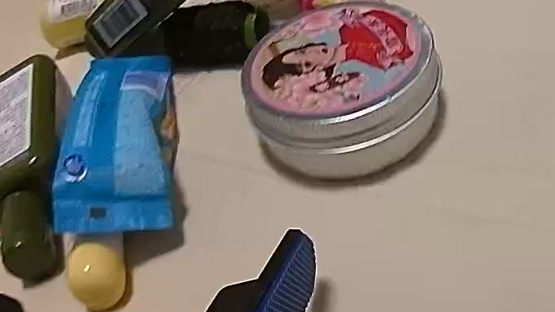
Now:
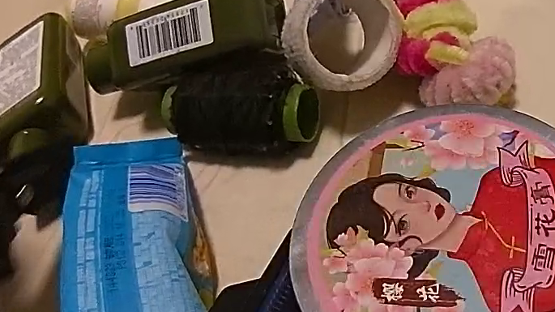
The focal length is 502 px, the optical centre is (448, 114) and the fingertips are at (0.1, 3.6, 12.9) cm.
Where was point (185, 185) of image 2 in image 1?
[167, 81]
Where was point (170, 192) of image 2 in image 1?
[154, 82]
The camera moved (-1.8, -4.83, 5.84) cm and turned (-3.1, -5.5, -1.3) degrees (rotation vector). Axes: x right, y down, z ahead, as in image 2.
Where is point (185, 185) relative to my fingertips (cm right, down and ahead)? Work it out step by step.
In image 1: (167, 81)
Lens distortion: too large to triangulate
Estimated depth ≈ 13.5 cm
Right of the camera ≈ -7.9 cm
Down from the camera ≈ 2.1 cm
From the fingertips = (right, down, depth) - fingertips = (-7.9, 2.1, 13.5) - (0.1, 3.6, 12.9) = (-8.0, -1.5, 0.6) cm
If I closed now, would that point be between the fingertips? no
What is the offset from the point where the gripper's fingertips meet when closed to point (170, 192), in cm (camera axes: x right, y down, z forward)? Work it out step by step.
In image 1: (154, 82)
Lens distortion: too large to triangulate
Estimated depth ≈ 12.6 cm
Right of the camera ≈ -7.9 cm
Down from the camera ≈ 2.2 cm
From the fingertips = (right, down, depth) - fingertips = (-7.9, 2.2, 12.6) - (0.1, 3.6, 12.9) = (-8.0, -1.4, -0.3) cm
If I closed now, would that point be between the fingertips? no
